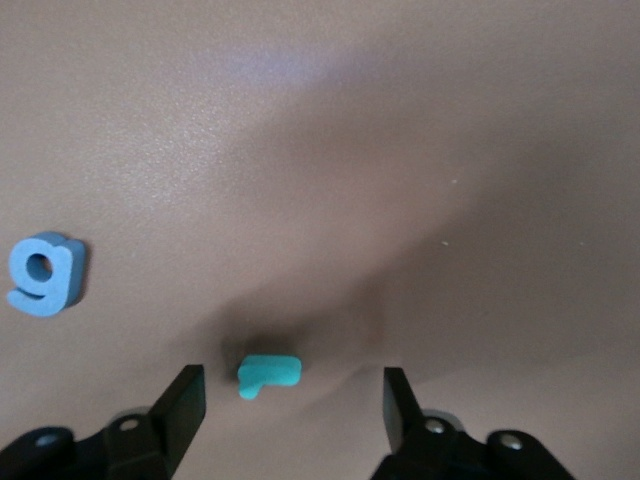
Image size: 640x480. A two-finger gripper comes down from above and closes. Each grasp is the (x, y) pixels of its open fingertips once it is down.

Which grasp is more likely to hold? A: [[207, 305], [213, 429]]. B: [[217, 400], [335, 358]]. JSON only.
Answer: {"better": "B", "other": "misses"}

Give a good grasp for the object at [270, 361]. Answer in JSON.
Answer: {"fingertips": [[245, 311], [289, 423]]}

